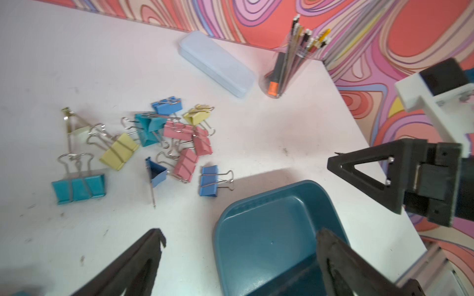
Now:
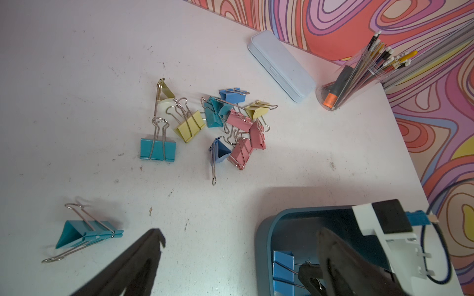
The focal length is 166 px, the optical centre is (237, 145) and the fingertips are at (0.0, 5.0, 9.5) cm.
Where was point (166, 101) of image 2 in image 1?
[82, 130]
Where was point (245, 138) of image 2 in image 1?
[186, 149]
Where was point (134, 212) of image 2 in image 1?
[60, 269]
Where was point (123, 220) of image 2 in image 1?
[45, 282]
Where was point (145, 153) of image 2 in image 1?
[65, 196]
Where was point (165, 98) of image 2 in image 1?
[80, 128]
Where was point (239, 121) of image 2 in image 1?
[176, 132]
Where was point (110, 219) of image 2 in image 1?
[27, 288]
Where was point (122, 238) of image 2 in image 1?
out of view
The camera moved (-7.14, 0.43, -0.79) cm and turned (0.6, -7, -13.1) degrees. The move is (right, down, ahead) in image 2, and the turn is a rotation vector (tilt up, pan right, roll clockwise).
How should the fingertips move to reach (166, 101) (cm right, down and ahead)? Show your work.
Same point in image 1: (82, 130)
Lens distortion: small
Without the rotation = (82, 130) rotated by (-0.6, 7, 13.1) degrees = (123, 104)
Shift in x = 123 − 166 = -43 px
Pixels from centre = 123 − 237 = -114 px
Depth = (focal length × move right − pixels from centre × move ahead) ÷ shift = (166 × (-7.14) − (-114) × (-0.79)) ÷ (-43) = (-1185.24 − 90.06) ÷ (-43) = -1275.3 ÷ (-43) = 29.7 cm
Right of the camera ≈ -12.8 cm
Down from the camera ≈ -7.5 cm
Offset = (right, down, depth) − fingertips = (-12.8, -7.5, 29.7) − (0.0, 5.0, 9.5) = (-12.8, -12.5, 20.2) cm
Between the fingers? no
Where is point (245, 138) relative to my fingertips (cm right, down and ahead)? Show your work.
Same point in image 1: (186, 149)
Lens distortion: small
Without the rotation = (186, 149) rotated by (-0.6, 7, 13.1) degrees = (208, 142)
Shift in x = 208 − 245 = -37 px
Pixels from centre = 208 − 237 = -29 px
Depth = (focal length × move right − pixels from centre × move ahead) ÷ shift = (166 × (-7.14) − (-29) × (-0.79)) ÷ (-37) = (-1185.24 − 22.91) ÷ (-37) = -1208.15 ÷ (-37) = 32.7 cm
Right of the camera ≈ 1.5 cm
Down from the camera ≈ -1.2 cm
Offset = (right, down, depth) − fingertips = (1.5, -1.2, 32.7) − (0.0, 5.0, 9.5) = (1.5, -6.2, 23.2) cm
Between the fingers? no
